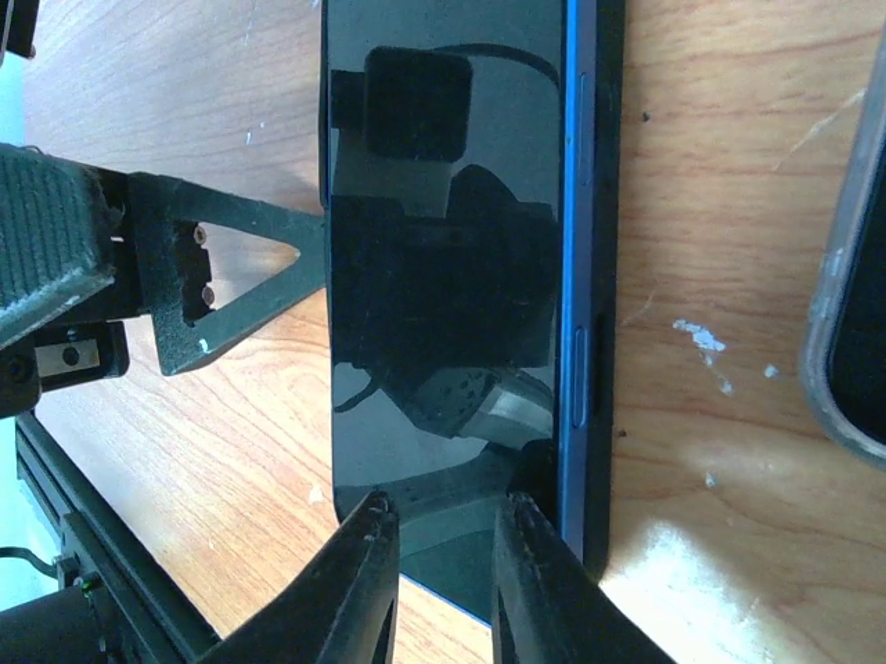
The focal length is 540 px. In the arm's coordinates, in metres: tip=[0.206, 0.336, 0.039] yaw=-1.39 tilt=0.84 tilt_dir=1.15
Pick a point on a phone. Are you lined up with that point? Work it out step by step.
Phone: at (468, 114)
Spot straight below the gripper: (494, 495)
Offset right in the picture ≈ -0.004 m
Offset up in the picture ≈ 0.073 m
Picture right, in the arm's axes = (cos(yaw), sin(yaw)) = (cos(-1.39), sin(-1.39)) = (0.180, -0.984)
Picture up, in the arm's axes = (-sin(yaw), cos(yaw)) = (0.984, 0.180)
Move = offset right × picture right + offset up × picture up = -0.004 × (0.180, -0.984) + 0.073 × (0.984, 0.180) = (0.071, 0.017) m
Target = tip + move = (0.206, 0.336) + (0.071, 0.017) = (0.277, 0.353) m
Distance to move = √(0.071² + 0.017²) = 0.073 m
Lined up (within 0.02 m)? 0.073 ≥ 0.02, so no
